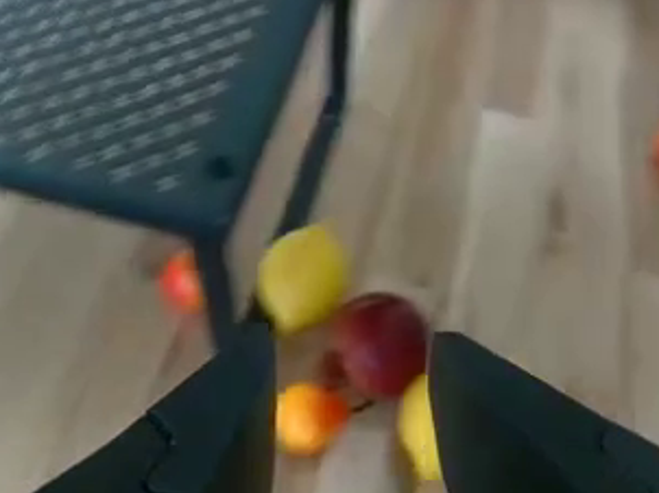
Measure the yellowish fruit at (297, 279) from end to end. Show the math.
Physical size ≈ 4.6 cm
Opposite edges: (257, 295), (345, 262)
Size in pixels = √((345 - 257)² + (295 - 262)²) = 94 px
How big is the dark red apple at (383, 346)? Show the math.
Physical size ≈ 4.4 cm
Opposite edges: (343, 306), (413, 375)
Size in pixels = √((413 - 343)² + (375 - 306)²) = 98 px
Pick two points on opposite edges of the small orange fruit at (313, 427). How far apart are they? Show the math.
Physical size ≈ 3.1 cm
Opposite edges: (313, 385), (313, 454)
Size in pixels = 454 - 385 = 69 px
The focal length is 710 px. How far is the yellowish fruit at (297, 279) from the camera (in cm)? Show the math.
Distance = focal length · physical size / size in pixels = 710 · 4.6 / 94 = 34.7 cm
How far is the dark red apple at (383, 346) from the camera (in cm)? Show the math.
Distance = focal length · physical size / size in pixels = 710 · 4.4 / 98 = 31.9 cm
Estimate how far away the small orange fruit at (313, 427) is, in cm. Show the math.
Distance = focal length · physical size / size in pixels = 710 · 3.1 / 69 = 31.9 cm
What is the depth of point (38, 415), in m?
0.332
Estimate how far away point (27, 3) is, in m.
0.294
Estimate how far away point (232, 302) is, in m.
0.275
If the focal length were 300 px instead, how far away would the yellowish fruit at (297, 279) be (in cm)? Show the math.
Distance = focal length · physical size / size in pixels = 300 · 4.6 / 94 = 14.7 cm
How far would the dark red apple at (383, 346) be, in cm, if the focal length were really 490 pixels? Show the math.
Distance = focal length · physical size / size in pixels = 490 · 4.4 / 98 = 22.0 cm
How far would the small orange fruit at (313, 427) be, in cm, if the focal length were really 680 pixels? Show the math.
Distance = focal length · physical size / size in pixels = 680 · 3.1 / 69 = 30.6 cm
